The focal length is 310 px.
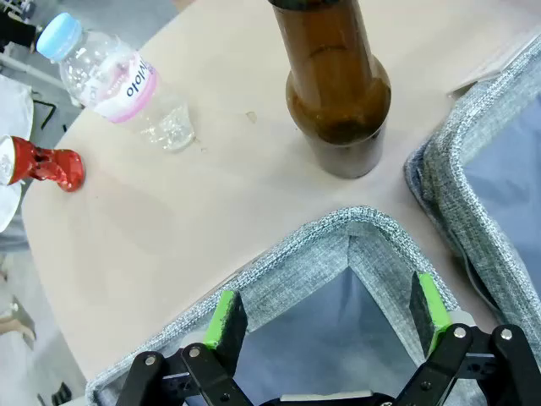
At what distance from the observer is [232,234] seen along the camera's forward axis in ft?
0.868

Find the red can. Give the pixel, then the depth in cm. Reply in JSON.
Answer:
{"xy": [43, 161], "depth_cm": 27.1}

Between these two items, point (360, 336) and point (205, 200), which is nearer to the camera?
point (360, 336)

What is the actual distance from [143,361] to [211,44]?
308 millimetres

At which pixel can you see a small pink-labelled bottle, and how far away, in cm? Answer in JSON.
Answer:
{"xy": [117, 80], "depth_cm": 18.4}

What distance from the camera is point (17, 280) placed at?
51.12 inches

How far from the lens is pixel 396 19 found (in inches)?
9.47

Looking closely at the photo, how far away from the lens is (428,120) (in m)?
0.226

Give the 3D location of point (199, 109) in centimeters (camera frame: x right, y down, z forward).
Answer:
(-7.0, -9.7, 28.8)

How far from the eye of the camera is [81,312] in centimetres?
31.3

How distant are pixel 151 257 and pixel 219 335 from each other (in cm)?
21.0

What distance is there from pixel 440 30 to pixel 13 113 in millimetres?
750

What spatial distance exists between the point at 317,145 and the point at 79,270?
1.050ft

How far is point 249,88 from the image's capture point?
0.275 m

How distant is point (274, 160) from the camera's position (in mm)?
261

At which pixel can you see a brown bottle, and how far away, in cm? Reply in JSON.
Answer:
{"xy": [337, 93], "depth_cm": 11.5}

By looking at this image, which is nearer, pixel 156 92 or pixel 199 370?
pixel 199 370

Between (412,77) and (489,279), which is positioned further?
(412,77)

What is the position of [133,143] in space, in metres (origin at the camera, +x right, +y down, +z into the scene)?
(-0.150, -0.070, 0.309)

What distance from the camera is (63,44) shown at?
0.463ft
